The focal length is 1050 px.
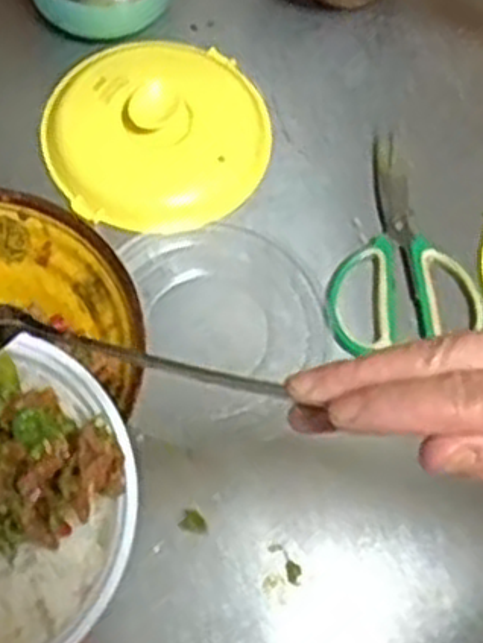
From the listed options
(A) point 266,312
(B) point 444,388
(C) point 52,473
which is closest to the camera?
(B) point 444,388

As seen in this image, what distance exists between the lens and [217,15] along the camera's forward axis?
0.866 m

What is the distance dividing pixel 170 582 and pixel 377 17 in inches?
19.53

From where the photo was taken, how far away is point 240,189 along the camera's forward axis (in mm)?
780

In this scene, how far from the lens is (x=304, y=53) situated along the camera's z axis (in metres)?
0.865

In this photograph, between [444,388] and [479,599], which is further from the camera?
[479,599]

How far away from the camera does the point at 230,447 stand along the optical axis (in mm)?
682

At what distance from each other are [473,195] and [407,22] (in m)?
0.176

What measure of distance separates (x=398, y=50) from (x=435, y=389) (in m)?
0.574

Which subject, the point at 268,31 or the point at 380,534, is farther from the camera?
the point at 268,31

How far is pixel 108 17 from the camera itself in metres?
0.807

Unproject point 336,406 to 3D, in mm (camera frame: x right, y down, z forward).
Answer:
(32, 29, 362)

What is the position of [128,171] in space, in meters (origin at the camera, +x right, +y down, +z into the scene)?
(-0.084, -0.112, 0.769)

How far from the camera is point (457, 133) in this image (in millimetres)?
829

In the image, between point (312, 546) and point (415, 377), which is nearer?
point (415, 377)

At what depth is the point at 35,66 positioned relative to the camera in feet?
3.186

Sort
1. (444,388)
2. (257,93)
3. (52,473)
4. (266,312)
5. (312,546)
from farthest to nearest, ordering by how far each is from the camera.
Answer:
(257,93) → (266,312) → (312,546) → (52,473) → (444,388)

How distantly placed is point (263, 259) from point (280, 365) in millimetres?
83

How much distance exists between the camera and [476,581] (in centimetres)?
68.2

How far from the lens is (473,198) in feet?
2.631

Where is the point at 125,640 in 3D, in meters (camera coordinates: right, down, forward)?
(-0.071, 0.194, 0.648)

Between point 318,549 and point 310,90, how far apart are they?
37.6cm

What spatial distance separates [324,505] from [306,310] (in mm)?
144
